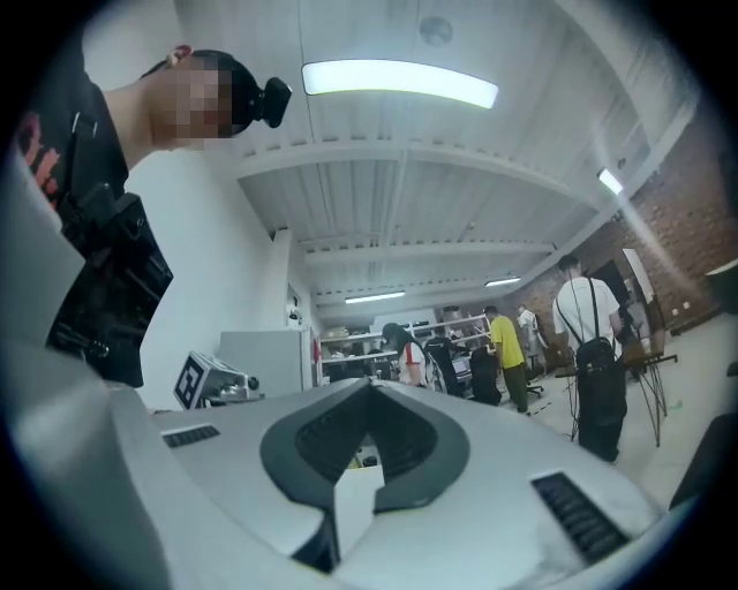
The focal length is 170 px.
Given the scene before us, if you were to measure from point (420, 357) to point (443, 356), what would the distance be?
4.967ft

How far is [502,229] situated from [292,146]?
3.253 meters

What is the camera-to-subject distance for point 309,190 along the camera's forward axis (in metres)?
1.625

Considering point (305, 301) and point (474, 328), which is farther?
point (474, 328)

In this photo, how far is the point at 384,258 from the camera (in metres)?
2.553

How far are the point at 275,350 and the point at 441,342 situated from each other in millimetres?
2585

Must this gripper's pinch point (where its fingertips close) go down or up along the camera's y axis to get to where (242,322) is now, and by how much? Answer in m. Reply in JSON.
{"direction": "down", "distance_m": 0.194}

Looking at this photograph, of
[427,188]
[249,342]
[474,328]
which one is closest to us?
[249,342]

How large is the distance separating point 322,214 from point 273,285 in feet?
3.247

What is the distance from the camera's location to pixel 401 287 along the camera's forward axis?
4.115m

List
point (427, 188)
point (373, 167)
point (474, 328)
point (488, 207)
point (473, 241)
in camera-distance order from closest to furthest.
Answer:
point (373, 167) < point (427, 188) < point (488, 207) < point (473, 241) < point (474, 328)

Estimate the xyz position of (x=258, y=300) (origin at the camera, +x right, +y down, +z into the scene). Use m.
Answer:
(-1.083, 0.082, 1.520)

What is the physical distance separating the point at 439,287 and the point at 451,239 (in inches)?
66.78

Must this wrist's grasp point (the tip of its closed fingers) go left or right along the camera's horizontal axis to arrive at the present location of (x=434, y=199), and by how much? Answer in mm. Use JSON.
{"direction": "right", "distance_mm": 782}

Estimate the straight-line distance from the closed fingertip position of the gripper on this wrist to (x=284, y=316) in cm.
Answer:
168.1

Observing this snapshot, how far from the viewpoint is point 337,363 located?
11.241 ft

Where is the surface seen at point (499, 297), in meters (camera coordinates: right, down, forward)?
(3.860, 0.184, 4.527)

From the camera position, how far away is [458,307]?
3.840 metres

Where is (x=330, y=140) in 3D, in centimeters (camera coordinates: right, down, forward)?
(-34.5, -129.9, 119.3)

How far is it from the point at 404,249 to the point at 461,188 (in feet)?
3.914

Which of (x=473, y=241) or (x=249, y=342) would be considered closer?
(x=249, y=342)

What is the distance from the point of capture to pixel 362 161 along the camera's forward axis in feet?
4.684

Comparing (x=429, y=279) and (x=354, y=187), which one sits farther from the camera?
(x=429, y=279)

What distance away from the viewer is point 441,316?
4075mm

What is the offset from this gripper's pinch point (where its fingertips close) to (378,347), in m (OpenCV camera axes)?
(0.180, 1.149, 3.547)

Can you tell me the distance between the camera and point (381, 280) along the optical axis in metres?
3.406

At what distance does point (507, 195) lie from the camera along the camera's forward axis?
6.044ft
